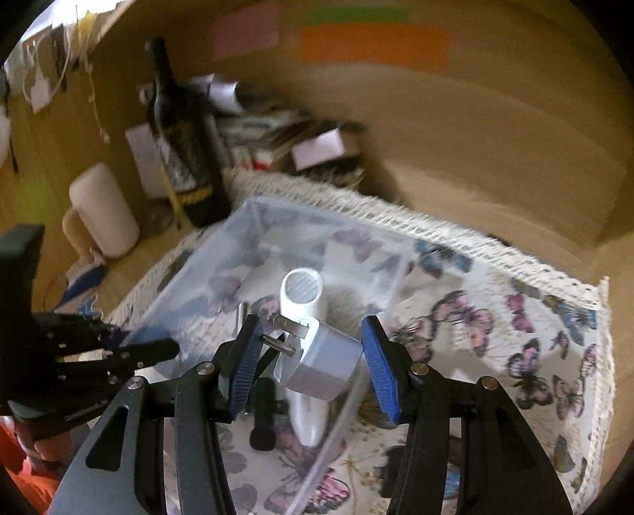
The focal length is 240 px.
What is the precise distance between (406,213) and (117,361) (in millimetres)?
318

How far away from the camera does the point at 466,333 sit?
19.7 centimetres

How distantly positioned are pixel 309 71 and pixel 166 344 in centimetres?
37.8

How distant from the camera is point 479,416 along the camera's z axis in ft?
0.168

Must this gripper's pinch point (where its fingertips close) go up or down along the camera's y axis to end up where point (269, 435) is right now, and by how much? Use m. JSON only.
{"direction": "down", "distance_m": 0.092}

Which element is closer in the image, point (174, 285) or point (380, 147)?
point (174, 285)

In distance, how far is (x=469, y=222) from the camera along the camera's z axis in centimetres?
31.5

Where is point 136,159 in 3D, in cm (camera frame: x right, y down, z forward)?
(-30.9, -18.4, 32.5)

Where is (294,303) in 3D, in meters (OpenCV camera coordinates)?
(-0.013, 0.032, 0.192)

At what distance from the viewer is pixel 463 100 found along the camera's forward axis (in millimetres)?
208

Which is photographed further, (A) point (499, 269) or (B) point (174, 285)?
(A) point (499, 269)

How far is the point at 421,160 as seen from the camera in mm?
299

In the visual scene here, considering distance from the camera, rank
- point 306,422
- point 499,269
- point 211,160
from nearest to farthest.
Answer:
point 306,422 < point 499,269 < point 211,160

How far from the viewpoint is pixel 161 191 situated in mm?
378

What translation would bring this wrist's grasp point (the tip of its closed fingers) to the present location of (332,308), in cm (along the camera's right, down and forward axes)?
(2.0, 0.7, 10.2)

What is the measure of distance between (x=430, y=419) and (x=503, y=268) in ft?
0.920

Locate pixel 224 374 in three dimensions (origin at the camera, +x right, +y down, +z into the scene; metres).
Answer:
(-0.029, 0.038, 0.073)

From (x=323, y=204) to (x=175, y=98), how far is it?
0.786ft

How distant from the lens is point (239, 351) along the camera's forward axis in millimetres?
86

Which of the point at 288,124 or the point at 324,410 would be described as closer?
the point at 324,410

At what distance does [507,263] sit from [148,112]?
0.495 metres

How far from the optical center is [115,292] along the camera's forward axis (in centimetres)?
27.5

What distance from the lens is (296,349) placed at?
12.1 centimetres

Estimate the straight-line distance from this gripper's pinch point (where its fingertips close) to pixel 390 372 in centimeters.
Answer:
6.1

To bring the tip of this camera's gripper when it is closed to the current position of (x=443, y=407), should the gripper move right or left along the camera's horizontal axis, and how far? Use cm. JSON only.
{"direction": "right", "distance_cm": 3.8}

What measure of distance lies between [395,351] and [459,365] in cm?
15.1

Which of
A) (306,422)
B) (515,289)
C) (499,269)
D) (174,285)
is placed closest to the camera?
(306,422)
